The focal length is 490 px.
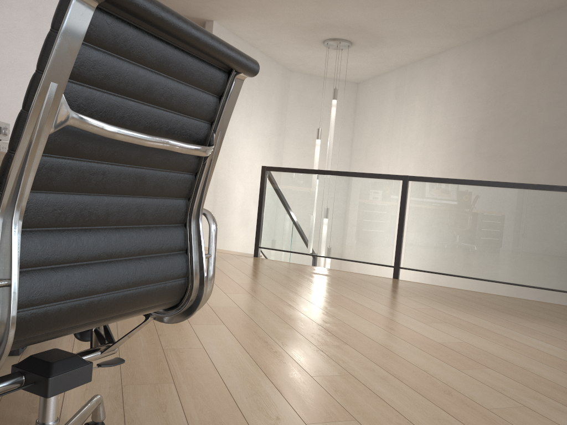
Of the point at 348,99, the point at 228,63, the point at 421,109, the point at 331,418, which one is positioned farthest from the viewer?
the point at 348,99

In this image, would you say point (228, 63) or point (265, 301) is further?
point (265, 301)

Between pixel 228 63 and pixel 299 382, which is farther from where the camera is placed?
pixel 299 382

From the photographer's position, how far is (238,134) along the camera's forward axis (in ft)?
21.8

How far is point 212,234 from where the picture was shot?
3.72 ft

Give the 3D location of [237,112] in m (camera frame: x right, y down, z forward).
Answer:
(-0.62, -1.33, 6.54)

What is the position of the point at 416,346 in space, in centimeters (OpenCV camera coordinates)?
(68, 69, 252)

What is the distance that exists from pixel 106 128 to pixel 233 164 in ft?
19.4

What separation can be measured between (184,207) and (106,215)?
225 mm

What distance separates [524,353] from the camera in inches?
101

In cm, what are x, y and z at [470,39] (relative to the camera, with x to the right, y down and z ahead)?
(217, -201, 567)

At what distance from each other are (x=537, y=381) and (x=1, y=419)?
2.07 metres

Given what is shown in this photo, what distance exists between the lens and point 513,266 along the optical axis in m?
4.32

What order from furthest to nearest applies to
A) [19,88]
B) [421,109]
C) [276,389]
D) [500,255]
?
[421,109]
[500,255]
[19,88]
[276,389]

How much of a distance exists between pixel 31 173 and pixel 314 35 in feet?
19.1

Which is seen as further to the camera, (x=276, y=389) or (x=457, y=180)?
(x=457, y=180)

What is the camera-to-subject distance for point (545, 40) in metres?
4.76

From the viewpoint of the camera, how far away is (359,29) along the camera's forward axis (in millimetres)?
5686

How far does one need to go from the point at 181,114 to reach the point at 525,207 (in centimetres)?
406

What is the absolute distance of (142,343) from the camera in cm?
217

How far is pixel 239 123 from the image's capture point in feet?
21.7

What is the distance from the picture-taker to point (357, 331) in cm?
270

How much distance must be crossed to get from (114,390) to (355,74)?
6.93 meters
